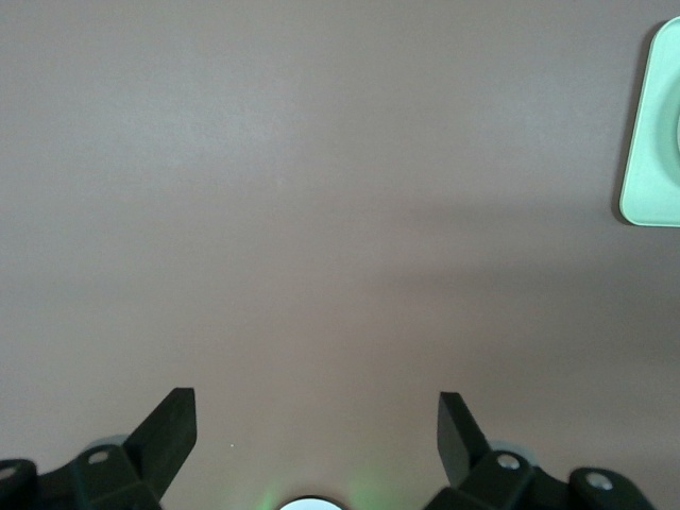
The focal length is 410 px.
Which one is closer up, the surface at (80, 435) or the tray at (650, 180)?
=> the tray at (650, 180)
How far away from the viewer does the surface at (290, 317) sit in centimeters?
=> 61.4 cm
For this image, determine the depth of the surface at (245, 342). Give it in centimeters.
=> 62.3 cm
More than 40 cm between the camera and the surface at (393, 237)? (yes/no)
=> yes
